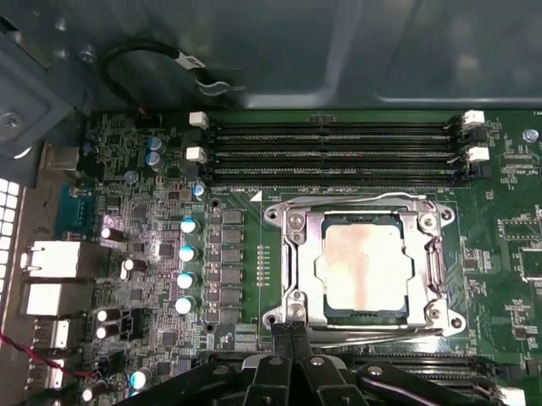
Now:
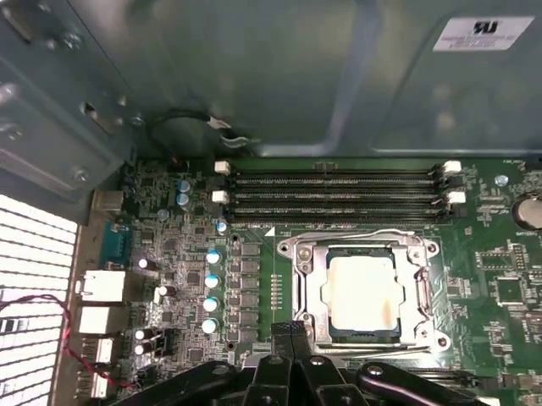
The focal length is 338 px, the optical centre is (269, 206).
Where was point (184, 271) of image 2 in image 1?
[155, 243]
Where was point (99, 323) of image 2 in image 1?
[49, 303]
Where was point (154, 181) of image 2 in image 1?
[121, 138]
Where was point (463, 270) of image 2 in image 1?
[483, 240]
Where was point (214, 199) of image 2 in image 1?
[189, 156]
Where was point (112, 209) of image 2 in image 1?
[66, 169]
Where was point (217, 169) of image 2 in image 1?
[192, 121]
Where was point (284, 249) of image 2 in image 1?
[272, 216]
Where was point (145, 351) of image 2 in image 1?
[108, 334]
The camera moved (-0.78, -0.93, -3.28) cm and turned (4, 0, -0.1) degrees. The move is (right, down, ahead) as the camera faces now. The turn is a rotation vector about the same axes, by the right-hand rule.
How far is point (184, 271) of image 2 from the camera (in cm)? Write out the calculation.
Match in image 1: (155, 243)
Lens distortion: small
Without the rotation = (155, 243) rotated by (-4, 0, 0.1) degrees = (154, 267)
Shift in x = 154 - 184 = -30 px
Pixels from centre = 154 - 269 = -115 px
Depth = (focal length · move right - pixels from centre · move ahead) / shift = (338 · (-0.78) - (-115) · (-3.28)) / (-30) = (-263.64 - 377.2) / (-30) = -640.84 / (-30) = 21.4 cm
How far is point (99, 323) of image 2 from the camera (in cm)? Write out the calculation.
Match in image 1: (49, 303)
Lens distortion: small
Without the rotation = (49, 303) rotated by (-4, 0, 0.1) degrees = (44, 329)
Shift in x = 44 - 99 = -55 px
Pixels from centre = 44 - 269 = -225 px
Depth = (focal length · move right - pixels from centre · move ahead) / shift = (338 · (-0.78) - (-225) · (-3.28)) / (-55) = (-263.64 - 738) / (-55) = -1001.64 / (-55) = 18.2 cm
